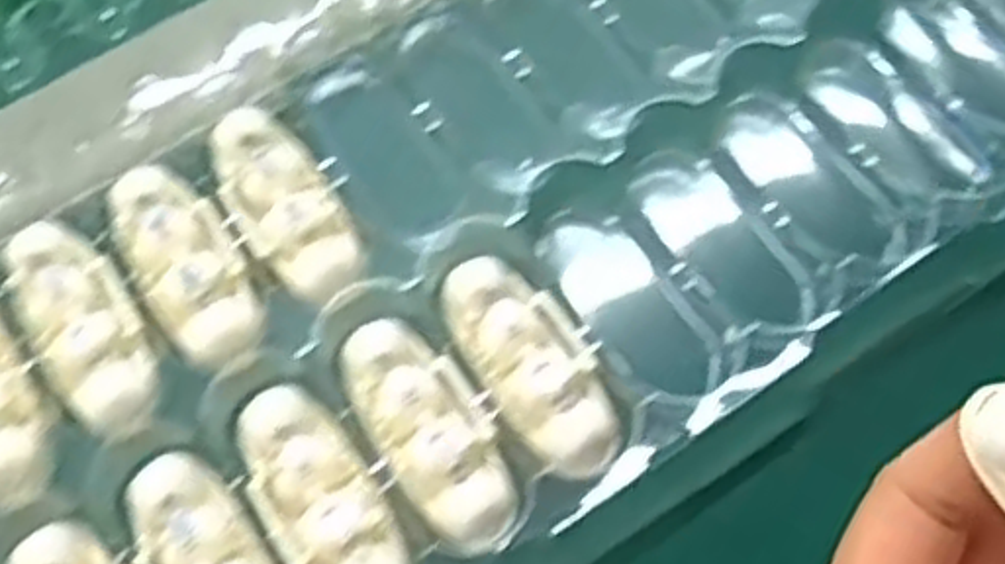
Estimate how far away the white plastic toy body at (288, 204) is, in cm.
33.2
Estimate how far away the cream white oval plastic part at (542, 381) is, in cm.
31.1
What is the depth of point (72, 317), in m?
0.311
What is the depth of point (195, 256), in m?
0.319
